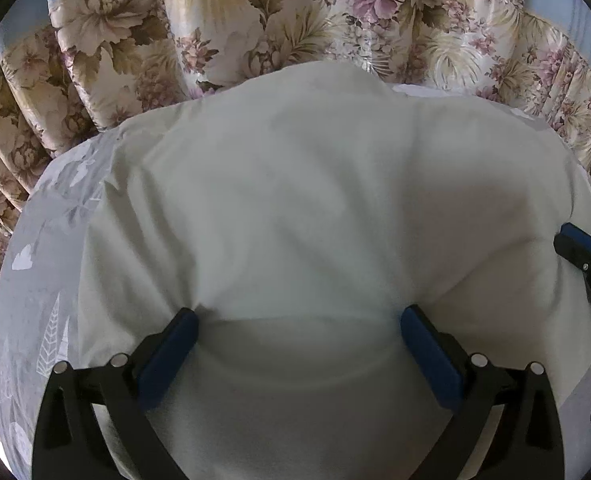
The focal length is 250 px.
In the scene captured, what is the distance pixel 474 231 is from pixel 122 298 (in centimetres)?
17.8

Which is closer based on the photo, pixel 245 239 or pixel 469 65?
pixel 245 239

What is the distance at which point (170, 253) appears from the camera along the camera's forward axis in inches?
4.40

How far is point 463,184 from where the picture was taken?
0.097 metres

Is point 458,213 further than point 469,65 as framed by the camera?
No

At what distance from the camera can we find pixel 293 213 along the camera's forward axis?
0.103 m

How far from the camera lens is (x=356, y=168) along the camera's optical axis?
101 millimetres

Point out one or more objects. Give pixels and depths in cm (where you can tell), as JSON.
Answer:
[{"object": "large white garment", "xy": [305, 198], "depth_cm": 10.3}, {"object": "floral curtain", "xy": [257, 26], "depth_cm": 23.5}, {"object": "grey patterned bedsheet", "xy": [46, 254]}]

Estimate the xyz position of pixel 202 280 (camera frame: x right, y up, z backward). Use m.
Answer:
(-0.044, -0.019, -0.109)

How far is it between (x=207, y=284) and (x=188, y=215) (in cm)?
3.7

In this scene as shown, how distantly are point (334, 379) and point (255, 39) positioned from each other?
372 millimetres

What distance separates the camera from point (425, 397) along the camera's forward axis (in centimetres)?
8.0

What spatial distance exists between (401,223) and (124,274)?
13.7 cm

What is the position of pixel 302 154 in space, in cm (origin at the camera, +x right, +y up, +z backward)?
(0.3, 3.7, -10.3)

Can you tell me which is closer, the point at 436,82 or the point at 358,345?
the point at 358,345

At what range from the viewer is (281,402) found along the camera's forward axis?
0.282 feet

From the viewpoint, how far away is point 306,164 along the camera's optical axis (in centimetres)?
10.3

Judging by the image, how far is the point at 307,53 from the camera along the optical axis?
32.9 cm
